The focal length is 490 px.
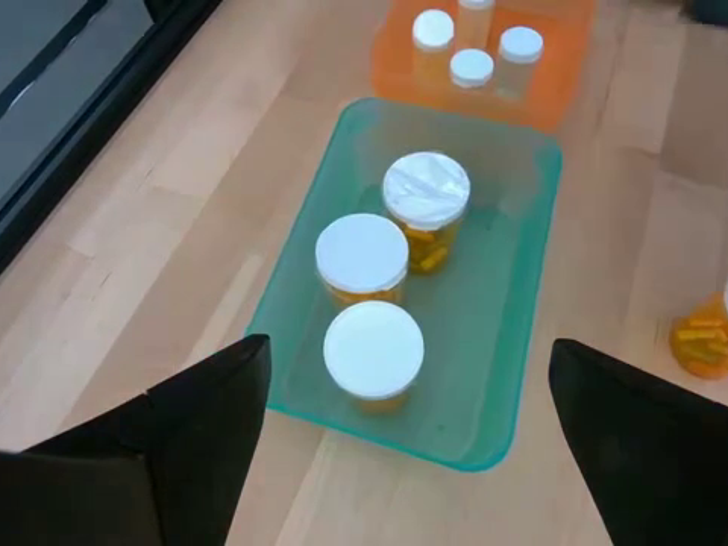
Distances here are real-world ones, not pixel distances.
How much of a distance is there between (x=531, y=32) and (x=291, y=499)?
1.036 feet

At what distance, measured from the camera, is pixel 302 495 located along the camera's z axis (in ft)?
0.85

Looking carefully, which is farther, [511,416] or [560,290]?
[560,290]

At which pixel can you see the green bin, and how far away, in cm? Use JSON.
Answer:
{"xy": [514, 398], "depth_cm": 27.6}

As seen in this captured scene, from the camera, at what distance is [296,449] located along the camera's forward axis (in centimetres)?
26.8

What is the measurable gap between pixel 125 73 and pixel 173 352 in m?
0.24

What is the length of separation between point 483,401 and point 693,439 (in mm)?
220

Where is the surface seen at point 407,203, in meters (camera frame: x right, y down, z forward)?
(0.022, -0.036, 0.256)

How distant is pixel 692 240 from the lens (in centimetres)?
31.5

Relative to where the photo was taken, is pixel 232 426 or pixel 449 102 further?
pixel 449 102

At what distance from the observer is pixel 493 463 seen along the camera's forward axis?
0.26 meters

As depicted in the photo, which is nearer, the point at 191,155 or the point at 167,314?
the point at 167,314

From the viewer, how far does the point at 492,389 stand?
0.28 metres

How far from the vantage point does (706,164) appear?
0.34m

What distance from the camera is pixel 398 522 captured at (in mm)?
251

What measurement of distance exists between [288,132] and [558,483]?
11.45 inches

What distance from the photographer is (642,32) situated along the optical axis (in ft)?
1.31

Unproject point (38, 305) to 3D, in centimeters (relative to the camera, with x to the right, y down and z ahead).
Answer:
(-20.8, 2.1, 31.3)
